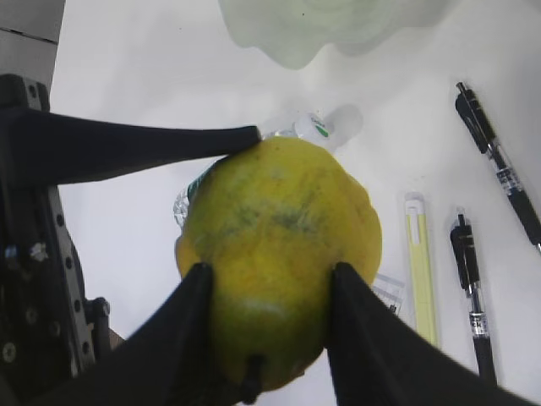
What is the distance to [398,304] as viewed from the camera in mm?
359

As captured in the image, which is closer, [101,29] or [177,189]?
[177,189]

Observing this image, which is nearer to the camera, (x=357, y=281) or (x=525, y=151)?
(x=357, y=281)

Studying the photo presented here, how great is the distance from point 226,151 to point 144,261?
0.467 meters

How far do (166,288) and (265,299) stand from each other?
0.462 meters

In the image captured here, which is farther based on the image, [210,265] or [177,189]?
[177,189]

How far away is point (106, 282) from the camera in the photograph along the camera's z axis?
23.74 inches

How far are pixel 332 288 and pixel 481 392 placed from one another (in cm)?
4.7

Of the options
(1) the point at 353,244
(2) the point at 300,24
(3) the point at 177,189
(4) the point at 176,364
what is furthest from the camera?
(3) the point at 177,189

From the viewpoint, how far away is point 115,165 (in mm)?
117

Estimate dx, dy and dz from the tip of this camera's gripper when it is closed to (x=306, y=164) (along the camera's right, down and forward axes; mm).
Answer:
(11, -32, 3)

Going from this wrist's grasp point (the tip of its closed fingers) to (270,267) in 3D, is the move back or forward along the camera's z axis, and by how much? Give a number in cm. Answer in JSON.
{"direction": "back", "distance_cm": 1.9}

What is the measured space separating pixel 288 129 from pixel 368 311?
342 mm

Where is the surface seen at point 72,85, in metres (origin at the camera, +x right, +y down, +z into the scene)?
(-0.313, -0.159, 0.655)

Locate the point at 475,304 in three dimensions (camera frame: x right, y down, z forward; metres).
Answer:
(0.155, 0.089, 0.318)

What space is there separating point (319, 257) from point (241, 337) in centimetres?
2.8

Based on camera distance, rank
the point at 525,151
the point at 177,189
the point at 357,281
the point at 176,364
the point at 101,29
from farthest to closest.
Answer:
the point at 101,29 > the point at 177,189 > the point at 525,151 > the point at 357,281 > the point at 176,364

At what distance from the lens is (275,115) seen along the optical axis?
0.436 metres

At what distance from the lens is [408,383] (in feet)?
0.210

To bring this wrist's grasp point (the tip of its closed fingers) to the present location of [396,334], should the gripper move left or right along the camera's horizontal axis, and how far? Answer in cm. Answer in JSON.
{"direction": "right", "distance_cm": 2.5}

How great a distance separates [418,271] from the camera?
341 mm

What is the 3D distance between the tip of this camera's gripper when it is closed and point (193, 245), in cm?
2.3

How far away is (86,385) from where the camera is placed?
0.065m

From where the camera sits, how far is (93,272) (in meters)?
0.622

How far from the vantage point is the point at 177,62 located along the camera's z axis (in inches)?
20.51

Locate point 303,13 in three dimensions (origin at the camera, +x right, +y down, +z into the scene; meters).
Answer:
(0.031, -0.172, 0.416)

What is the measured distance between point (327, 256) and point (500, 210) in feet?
0.849
